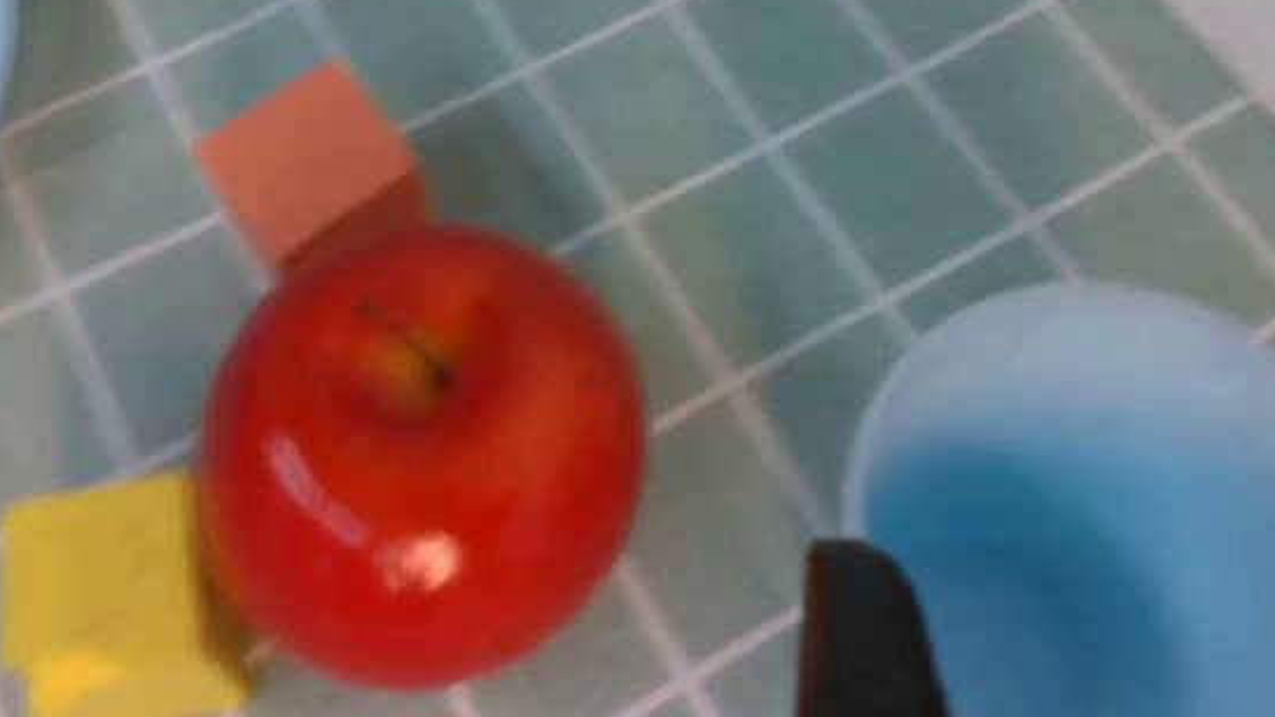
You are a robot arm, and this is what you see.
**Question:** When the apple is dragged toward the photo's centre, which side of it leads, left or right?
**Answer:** right

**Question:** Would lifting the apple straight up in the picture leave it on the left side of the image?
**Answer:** yes

